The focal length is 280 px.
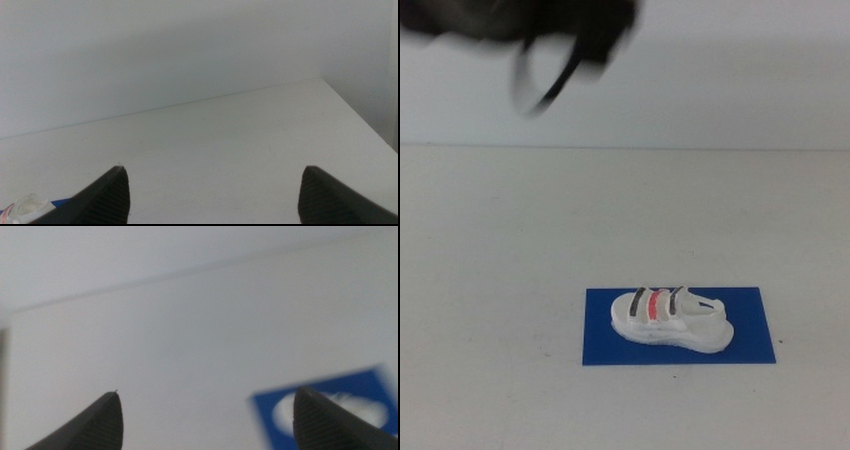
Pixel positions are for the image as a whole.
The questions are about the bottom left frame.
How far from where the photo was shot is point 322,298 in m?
0.49

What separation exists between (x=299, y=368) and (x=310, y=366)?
0.057ft

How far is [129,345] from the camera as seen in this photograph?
521 millimetres

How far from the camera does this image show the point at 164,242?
489 mm

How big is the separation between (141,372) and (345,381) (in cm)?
32.8

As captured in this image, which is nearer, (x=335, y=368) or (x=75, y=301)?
(x=335, y=368)

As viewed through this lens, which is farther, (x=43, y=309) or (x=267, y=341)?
(x=43, y=309)

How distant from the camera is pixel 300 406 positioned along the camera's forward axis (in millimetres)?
111

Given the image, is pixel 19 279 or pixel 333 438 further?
pixel 19 279

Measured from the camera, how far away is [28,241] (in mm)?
441

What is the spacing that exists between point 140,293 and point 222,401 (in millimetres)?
278

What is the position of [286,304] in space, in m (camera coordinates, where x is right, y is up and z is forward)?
(0.149, 0.062, 0.499)

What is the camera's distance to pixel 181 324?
20.49 inches

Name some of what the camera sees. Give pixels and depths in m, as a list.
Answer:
- mat (367, 381): 0.417 m

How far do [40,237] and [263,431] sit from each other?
45.1 cm

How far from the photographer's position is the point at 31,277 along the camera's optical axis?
519mm

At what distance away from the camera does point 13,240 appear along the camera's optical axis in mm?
436

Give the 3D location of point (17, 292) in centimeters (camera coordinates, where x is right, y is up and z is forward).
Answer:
(-36.0, 9.2, 54.9)
